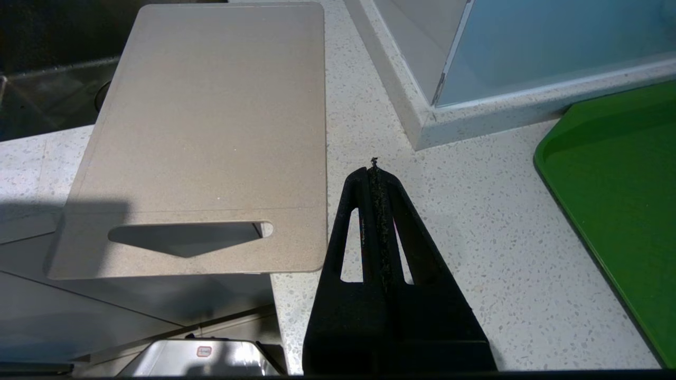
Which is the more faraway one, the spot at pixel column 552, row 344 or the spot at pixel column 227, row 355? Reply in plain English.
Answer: It's the spot at pixel column 227, row 355.
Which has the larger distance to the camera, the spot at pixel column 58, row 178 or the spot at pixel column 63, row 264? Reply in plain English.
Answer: It's the spot at pixel column 58, row 178.
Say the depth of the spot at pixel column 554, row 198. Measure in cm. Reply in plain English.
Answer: Roughly 33.0 centimeters.
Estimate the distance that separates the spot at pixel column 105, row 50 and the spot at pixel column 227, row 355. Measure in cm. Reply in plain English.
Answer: Around 76.7 centimeters.
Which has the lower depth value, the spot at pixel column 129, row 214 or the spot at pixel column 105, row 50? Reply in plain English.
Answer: I'd say the spot at pixel column 129, row 214.
